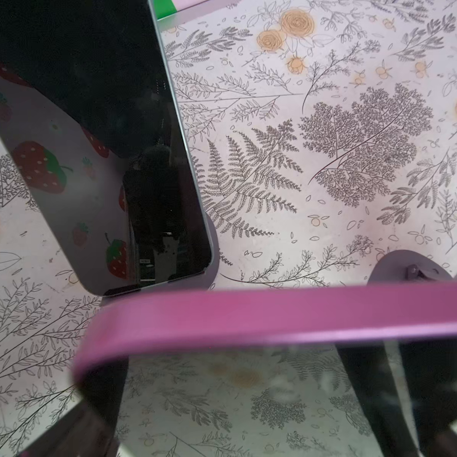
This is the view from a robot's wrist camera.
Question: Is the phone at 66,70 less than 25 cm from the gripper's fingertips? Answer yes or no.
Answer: Yes.

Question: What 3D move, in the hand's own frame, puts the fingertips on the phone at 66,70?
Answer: 6.9 cm to the left, 9.8 cm up, 5.3 cm forward.

